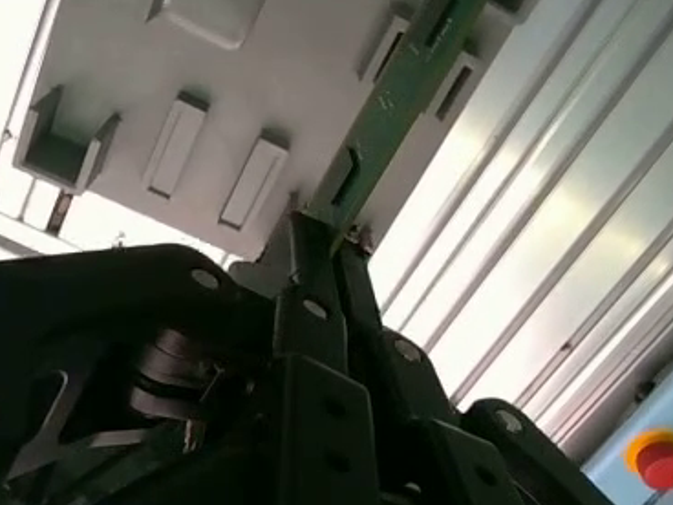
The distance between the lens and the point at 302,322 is 11.4 cm.
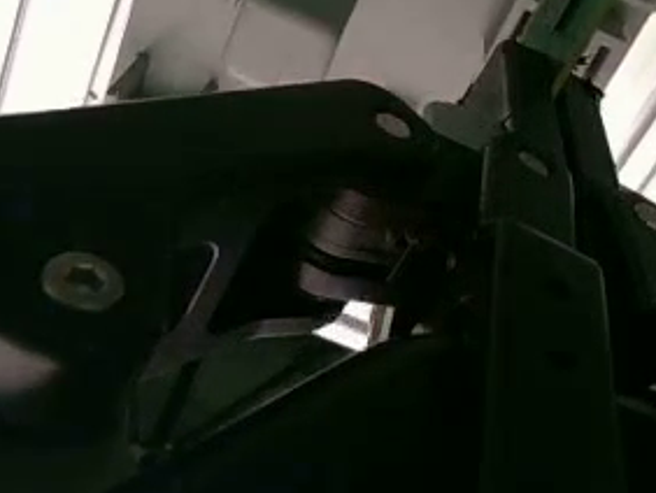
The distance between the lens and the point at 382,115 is 11.3 cm.
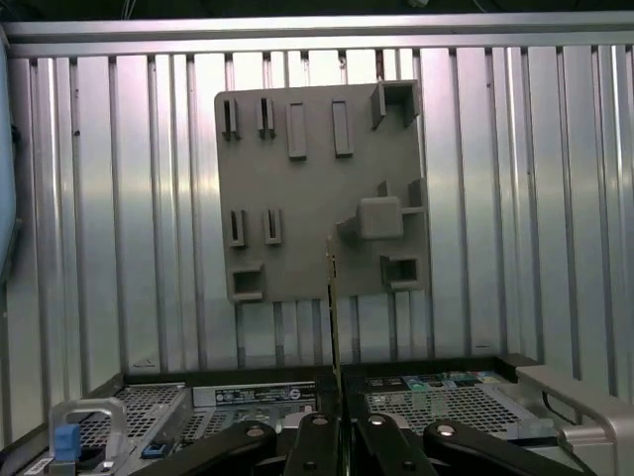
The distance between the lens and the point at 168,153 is 40.4 cm.
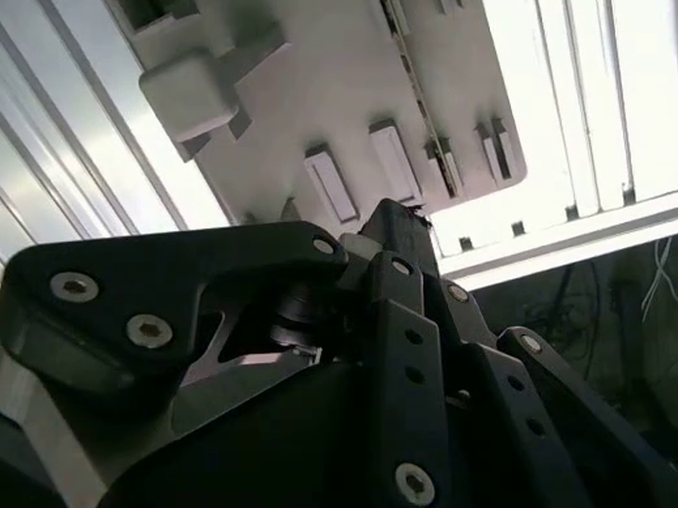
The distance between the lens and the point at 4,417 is 8.0 cm.
